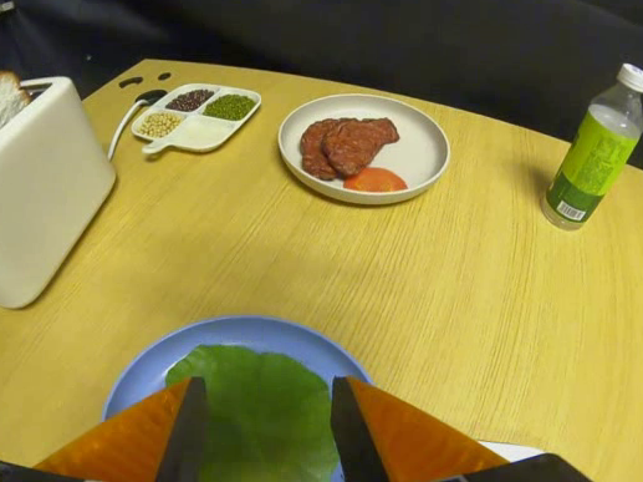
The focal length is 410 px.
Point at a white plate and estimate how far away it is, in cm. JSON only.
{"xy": [413, 158], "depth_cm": 46.3}
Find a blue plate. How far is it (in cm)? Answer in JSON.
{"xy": [264, 333], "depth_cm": 30.7}
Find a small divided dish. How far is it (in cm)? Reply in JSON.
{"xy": [203, 130], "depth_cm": 51.6}
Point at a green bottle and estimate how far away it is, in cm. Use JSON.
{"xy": [612, 123], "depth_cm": 26.8}
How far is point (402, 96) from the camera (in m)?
0.583
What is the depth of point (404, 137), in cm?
48.9
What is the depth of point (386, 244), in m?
0.389
